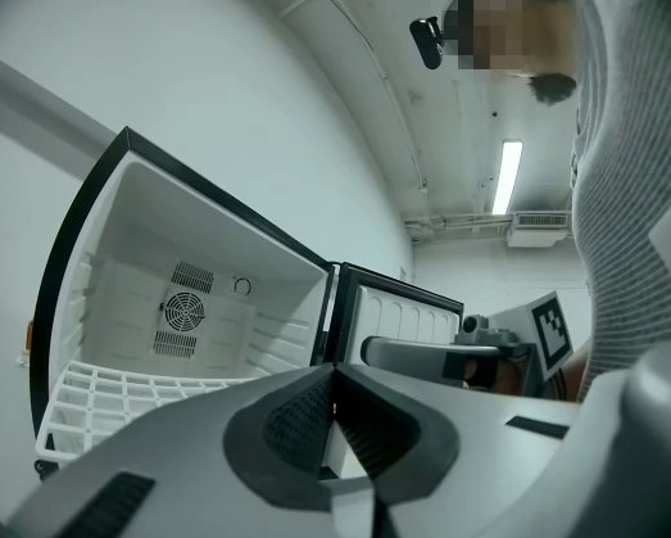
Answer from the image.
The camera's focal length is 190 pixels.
[request] Depth of the surface at 199,167 from the viewer?
[reply] 0.64 meters
[request] What's the front-to-back distance from the surface at 255,125 to the surface at 390,203, relative to the camera?
[reply] 1.84 meters
[request] From the camera, how far is the surface at 406,333?
[reply] 0.44 meters
